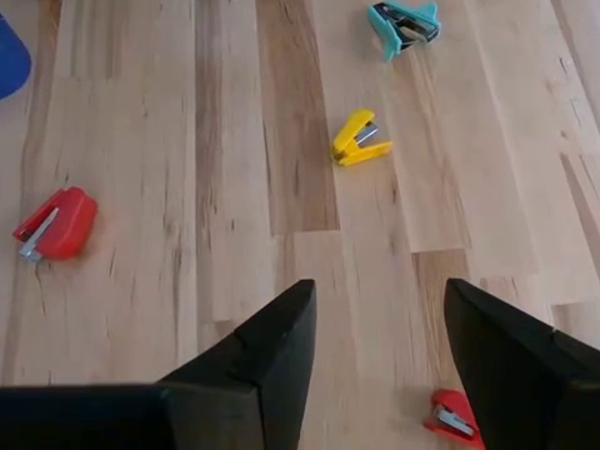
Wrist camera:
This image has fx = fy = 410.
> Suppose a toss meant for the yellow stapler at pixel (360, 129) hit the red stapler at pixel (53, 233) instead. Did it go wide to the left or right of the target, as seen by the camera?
left
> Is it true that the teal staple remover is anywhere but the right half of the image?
no
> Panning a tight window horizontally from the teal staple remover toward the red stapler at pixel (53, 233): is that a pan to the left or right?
left
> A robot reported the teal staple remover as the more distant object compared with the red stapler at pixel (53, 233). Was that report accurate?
yes
